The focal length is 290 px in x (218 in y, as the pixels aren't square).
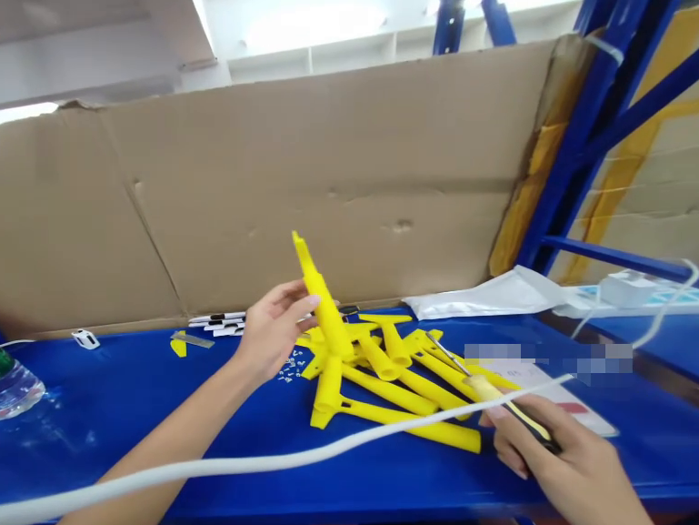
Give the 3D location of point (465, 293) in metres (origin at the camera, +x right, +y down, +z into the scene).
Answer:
(0.218, 0.089, 0.683)

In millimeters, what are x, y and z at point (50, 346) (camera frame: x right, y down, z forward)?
(-694, 260, 483)

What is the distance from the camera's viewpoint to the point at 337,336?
338mm

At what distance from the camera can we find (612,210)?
67.0 cm

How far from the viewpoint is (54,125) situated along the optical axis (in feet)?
1.057

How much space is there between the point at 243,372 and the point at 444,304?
47.0 cm

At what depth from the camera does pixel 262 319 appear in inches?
12.19

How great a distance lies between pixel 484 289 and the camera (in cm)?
68.7

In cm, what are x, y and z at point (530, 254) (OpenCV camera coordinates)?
(30.7, -1.5, 65.6)

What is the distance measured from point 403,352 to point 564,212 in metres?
0.407

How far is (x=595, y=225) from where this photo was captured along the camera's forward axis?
0.679m

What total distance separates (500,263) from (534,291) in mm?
86

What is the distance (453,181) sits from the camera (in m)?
0.545

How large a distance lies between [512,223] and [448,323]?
0.856ft

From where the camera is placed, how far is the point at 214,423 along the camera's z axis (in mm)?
253

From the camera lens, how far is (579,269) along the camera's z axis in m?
0.748

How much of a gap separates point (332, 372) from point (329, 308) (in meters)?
0.155

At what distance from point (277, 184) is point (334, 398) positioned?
1.376 feet
